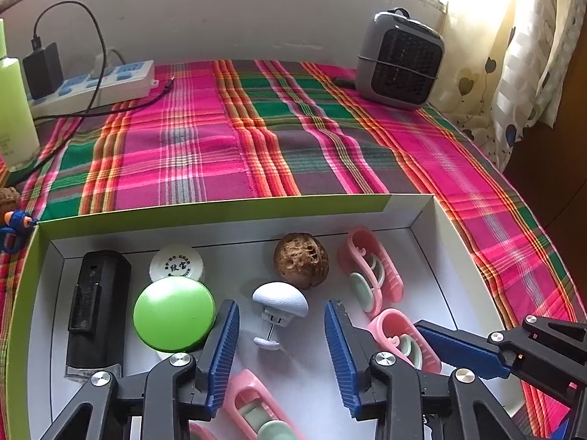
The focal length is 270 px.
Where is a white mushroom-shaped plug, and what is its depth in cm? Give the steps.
Location: (282, 301)
Edge pixels: (261, 316), (307, 314)
Size in the image = sqrt((307 - 261)^2 + (316 - 314)^2) = 46 px
Real size ≈ 2.0 cm
Depth = focal length * real size / size in the image = 270 * 2.0 / 46 = 11.7 cm
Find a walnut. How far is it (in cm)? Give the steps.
Location: (299, 255)
Edge pixels: (280, 239), (322, 281)
Size in the image = sqrt((322 - 280)^2 + (281 - 239)^2) = 59 px
Real size ≈ 3.0 cm
Depth = focal length * real size / size in the image = 270 * 3.0 / 59 = 13.7 cm
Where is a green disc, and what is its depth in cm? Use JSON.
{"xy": [174, 313], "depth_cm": 9.6}
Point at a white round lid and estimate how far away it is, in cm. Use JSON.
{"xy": [174, 259], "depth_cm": 12.4}
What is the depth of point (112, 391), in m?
0.06
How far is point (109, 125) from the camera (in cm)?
21.5
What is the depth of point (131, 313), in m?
0.12
